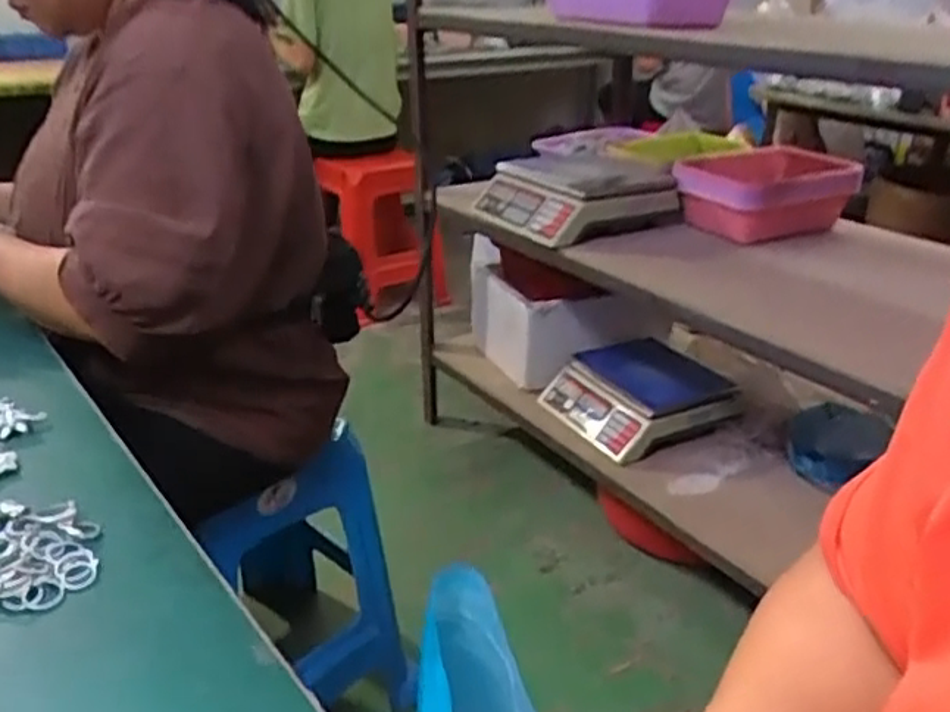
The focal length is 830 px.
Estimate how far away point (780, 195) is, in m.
1.280
